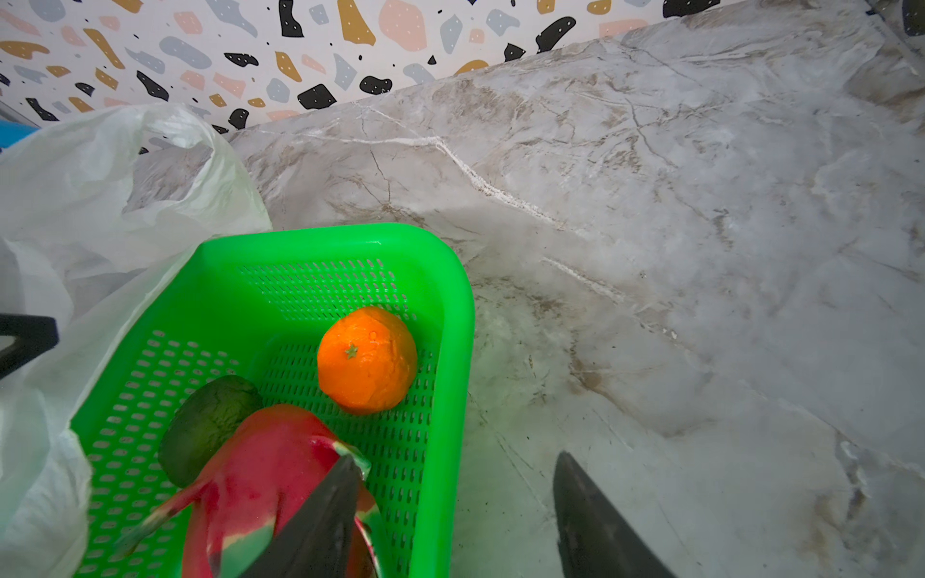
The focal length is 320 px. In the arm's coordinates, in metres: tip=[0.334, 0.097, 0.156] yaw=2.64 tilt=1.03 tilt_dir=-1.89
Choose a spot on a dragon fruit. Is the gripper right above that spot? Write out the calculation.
Dragon fruit: pixel (260, 466)
Where the gripper would land: (515, 480)
Gap right in the picture ≈ -0.117 m
Gap up in the picture ≈ 0.006 m
Picture right, in the arm's axes = (cos(yaw), sin(yaw)) = (cos(2.64), sin(2.64)) = (-0.877, 0.481)
Picture up, in the arm's axes = (-sin(yaw), cos(yaw)) = (-0.481, -0.877)
Move = gap right * picture right + gap up * picture up = -0.117 * (-0.877, 0.481) + 0.006 * (-0.481, -0.877) = (0.100, -0.062) m
Target = tip + move = (0.334, 0.097) + (0.100, -0.062) = (0.434, 0.035) m
Distance to move = sqrt(0.100^2 + (-0.062)^2) = 0.118 m
Lined up (within 0.02 m)? 0.118 >= 0.02, so no
